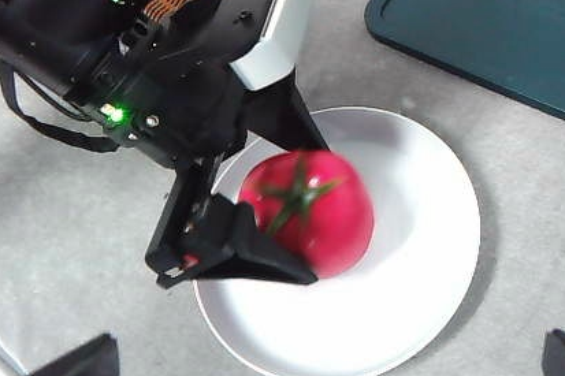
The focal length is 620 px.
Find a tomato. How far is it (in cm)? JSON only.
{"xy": [313, 212], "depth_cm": 33.9}
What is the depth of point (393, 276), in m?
0.375
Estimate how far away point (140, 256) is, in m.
0.439
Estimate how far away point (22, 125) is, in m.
0.529
